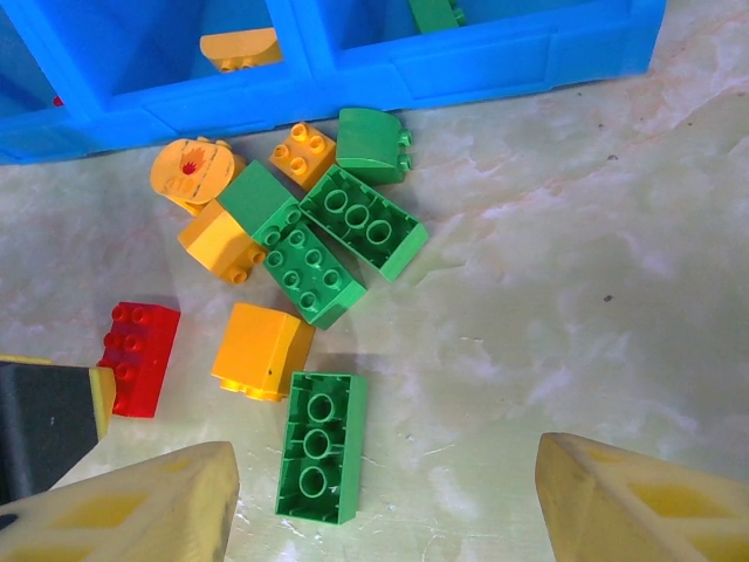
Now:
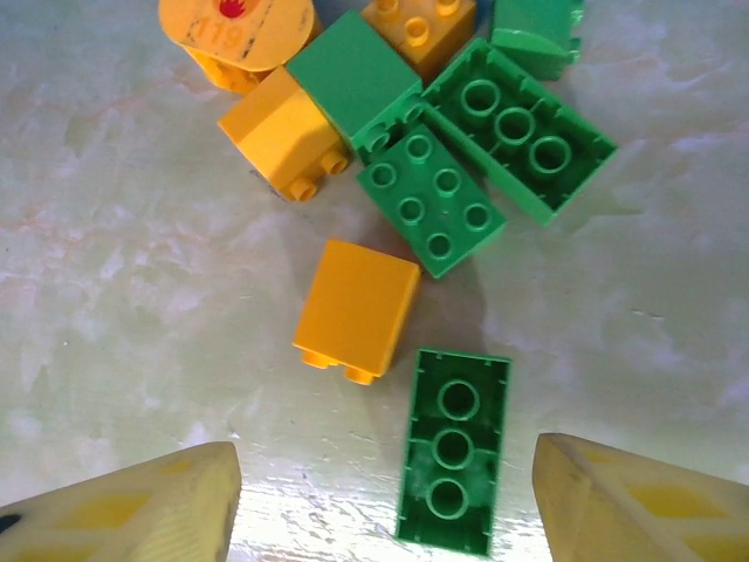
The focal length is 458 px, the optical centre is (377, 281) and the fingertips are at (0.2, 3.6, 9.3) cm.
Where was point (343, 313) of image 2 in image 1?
[242, 349]
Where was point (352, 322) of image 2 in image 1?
[247, 355]
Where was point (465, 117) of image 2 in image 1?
[328, 215]
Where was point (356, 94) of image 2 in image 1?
[255, 209]
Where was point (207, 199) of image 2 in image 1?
[183, 289]
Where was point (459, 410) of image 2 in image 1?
[321, 415]
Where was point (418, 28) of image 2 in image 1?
[298, 164]
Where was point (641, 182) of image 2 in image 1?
[462, 243]
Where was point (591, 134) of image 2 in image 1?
[403, 214]
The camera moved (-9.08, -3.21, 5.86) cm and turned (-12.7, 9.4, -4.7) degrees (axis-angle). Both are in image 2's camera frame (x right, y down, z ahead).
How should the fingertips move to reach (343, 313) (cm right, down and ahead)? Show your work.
Match in image 1: (242, 349)
Lens distortion: small
Corrected for the turn = (242, 349) rotated by (12.7, -9.4, 4.7) degrees = (155, 233)
Shift in x = 155 − 343 = -188 px
Pixels from centre = 155 − 377 = -222 px
Depth = (focal length × move right − pixels from centre × move ahead) ÷ shift = (458 × (-9.08) − (-222) × 5.86) ÷ (-188) = (-4158.64 − (-1300.92)) ÷ (-188) = -2857.72 ÷ (-188) = 15.2 cm
Right of the camera = (x − centre x) × depth ÷ focal length = (343 − 377) × 15.2 ÷ 458 = -1.1 cm
Down from the camera = (y − centre y) × depth ÷ focal length = (313 − 281) × 15.2 ÷ 458 = 1.1 cm
Offset = (right, down, depth) − fingertips = (-1.1, 1.1, 15.2) − (0.2, 3.6, 9.3) = (-1.3, -2.5, 5.9) cm
Between the fingers? no
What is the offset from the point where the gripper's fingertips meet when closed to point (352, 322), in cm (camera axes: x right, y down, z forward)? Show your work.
Match in image 1: (247, 355)
Lens distortion: small
Corrected for the turn = (247, 355) rotated by (12.7, -9.4, 4.7) degrees = (161, 239)
Shift in x = 161 − 352 = -191 px
Pixels from centre = 161 − 377 = -216 px
Depth = (focal length × move right − pixels from centre × move ahead) ÷ shift = (458 × (-9.08) − (-216) × 5.86) ÷ (-191) = (-4158.64 − (-1265.76)) ÷ (-191) = -2892.88 ÷ (-191) = 15.1 cm
Right of the camera = (x − centre x) × depth ÷ focal length = (352 − 377) × 15.1 ÷ 458 = -0.8 cm
Down from the camera = (y − centre y) × depth ÷ focal length = (322 − 281) × 15.1 ÷ 458 = 1.4 cm
Offset = (right, down, depth) − fingertips = (-0.8, 1.4, 15.1) − (0.2, 3.6, 9.3) = (-1.0, -2.2, 5.8) cm
Between the fingers? no
